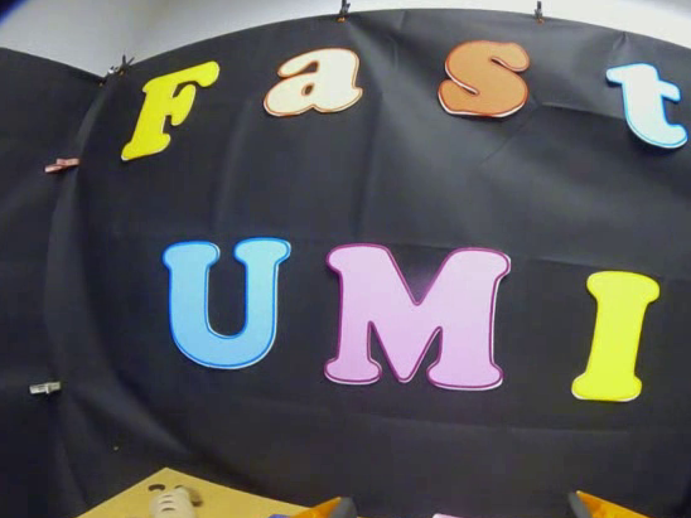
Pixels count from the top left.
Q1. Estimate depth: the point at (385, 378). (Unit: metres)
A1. 0.794 metres.

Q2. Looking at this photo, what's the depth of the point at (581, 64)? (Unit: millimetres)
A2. 793 millimetres.

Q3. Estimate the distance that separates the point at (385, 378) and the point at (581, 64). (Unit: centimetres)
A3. 96.1 centimetres.

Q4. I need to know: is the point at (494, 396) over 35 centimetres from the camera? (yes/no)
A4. Yes.

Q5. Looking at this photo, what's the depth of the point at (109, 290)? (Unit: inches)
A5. 42.4 inches.

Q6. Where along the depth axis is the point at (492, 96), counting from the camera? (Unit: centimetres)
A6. 84.2 centimetres.

